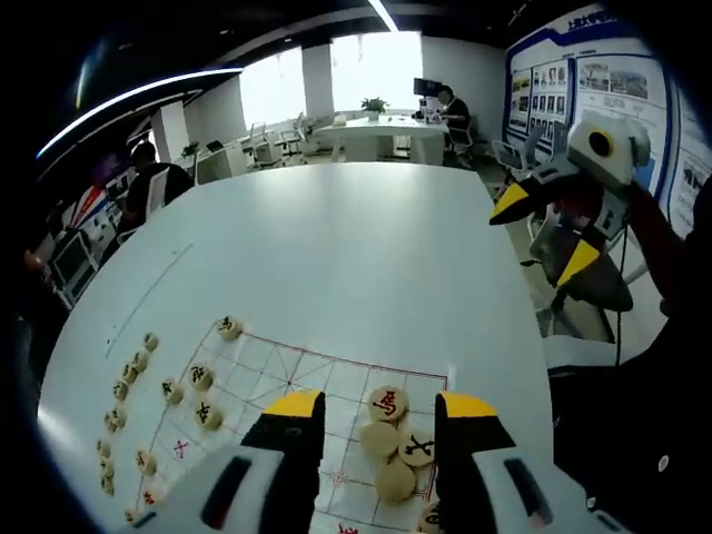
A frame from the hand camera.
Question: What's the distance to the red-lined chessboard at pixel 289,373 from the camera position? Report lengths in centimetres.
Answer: About 18.1 cm.

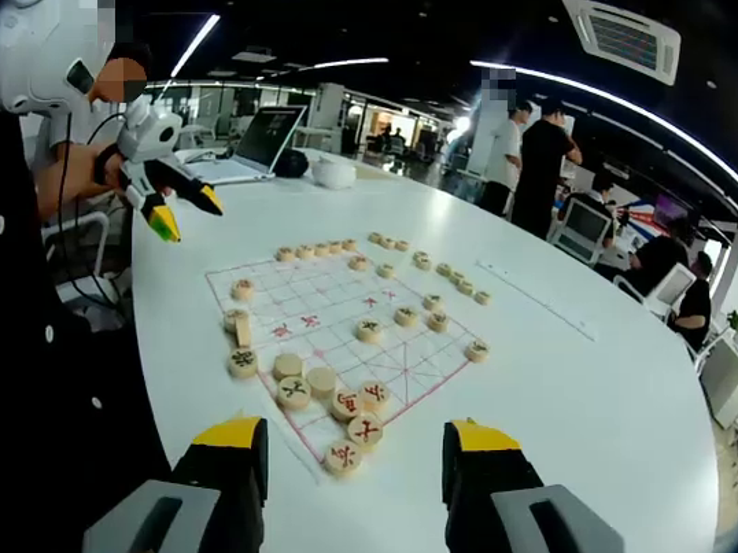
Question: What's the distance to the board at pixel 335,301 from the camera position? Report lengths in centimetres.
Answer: About 34.7 cm.

